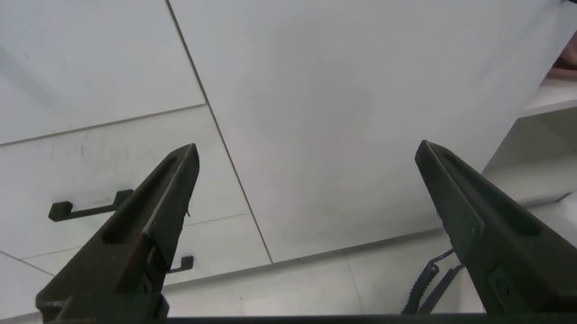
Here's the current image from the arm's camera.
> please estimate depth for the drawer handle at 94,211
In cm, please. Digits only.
36.6
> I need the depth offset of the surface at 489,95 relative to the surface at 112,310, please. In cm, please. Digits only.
29.9
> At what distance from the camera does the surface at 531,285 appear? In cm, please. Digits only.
6.8
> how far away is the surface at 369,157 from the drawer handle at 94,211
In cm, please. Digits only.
36.3
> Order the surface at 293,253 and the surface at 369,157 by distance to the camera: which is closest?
surface at 369,157
